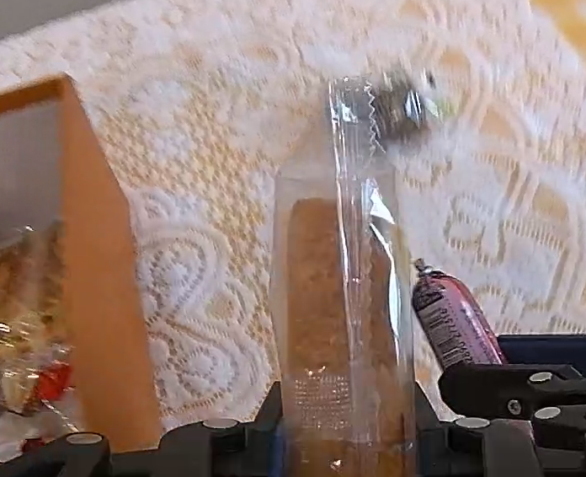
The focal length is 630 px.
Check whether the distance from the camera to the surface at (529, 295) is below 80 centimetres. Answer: Yes
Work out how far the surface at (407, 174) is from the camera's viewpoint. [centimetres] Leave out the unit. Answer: 40.2
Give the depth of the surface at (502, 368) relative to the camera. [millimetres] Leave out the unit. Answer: 200
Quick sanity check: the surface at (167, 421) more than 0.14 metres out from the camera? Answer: Yes
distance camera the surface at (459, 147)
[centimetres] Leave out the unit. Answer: 41.1
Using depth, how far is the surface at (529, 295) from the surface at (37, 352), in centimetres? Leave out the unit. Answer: 27.8
